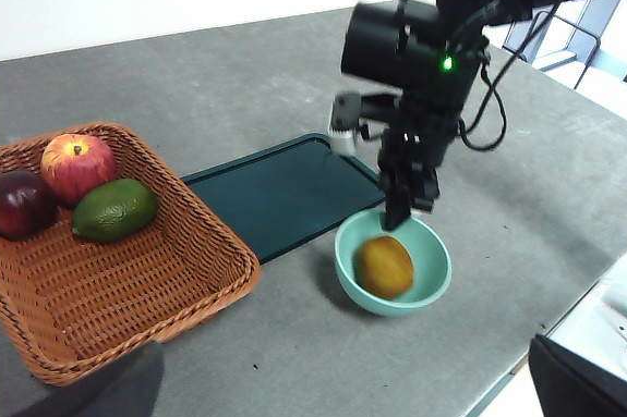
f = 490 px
Query: Would the horizontal pixel coordinate of the centre be larger than that of the wicker basket at pixel [76, 303]?
Result: Yes.
Query: If you had to point to where the green fruit at pixel [120, 207] isn't, would you point left or right of centre?
Result: Right.
